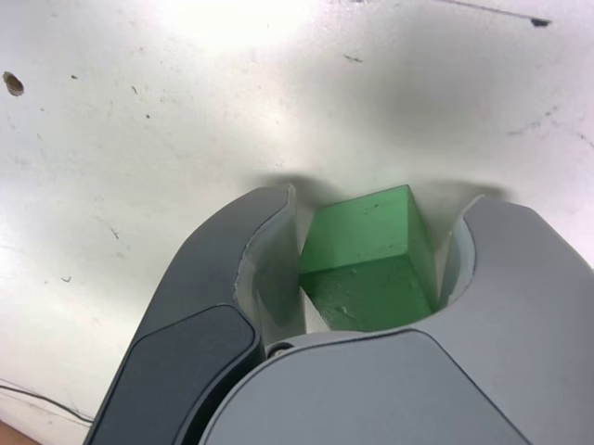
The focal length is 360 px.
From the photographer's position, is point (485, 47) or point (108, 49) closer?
point (485, 47)

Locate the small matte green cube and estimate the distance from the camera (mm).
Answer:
(368, 261), 114 mm

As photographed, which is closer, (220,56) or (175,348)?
(175,348)

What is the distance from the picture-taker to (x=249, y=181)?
15.7 cm

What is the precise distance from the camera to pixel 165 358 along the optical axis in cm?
6.7

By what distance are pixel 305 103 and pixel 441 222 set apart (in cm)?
7.1

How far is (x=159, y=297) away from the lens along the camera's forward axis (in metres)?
0.081

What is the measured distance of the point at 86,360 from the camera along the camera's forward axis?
31.4 cm

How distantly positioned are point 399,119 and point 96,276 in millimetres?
207

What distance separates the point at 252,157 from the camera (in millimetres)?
149

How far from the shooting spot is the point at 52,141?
17.2 cm

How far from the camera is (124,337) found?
0.272 meters

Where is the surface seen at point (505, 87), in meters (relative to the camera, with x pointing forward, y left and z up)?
(0.112, -0.066, 0.042)

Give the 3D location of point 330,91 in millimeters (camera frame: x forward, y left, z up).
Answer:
(126, -13, 46)

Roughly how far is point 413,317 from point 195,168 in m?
0.108

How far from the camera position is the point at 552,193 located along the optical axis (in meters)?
0.127

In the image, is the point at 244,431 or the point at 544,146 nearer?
the point at 244,431

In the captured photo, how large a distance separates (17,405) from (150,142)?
48.6 cm
